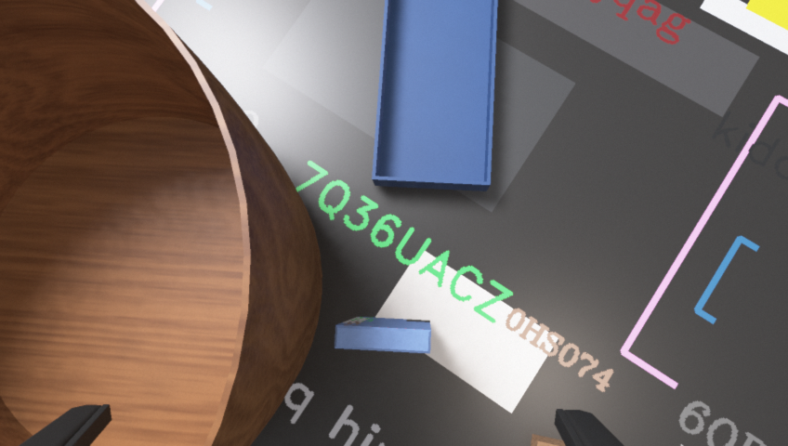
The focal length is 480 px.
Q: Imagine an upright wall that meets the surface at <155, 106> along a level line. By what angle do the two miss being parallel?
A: ~8 deg
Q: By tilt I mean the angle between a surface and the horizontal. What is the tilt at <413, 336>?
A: ~1 deg
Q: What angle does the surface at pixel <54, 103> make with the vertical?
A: ~7 deg
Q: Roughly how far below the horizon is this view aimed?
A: ~81 deg
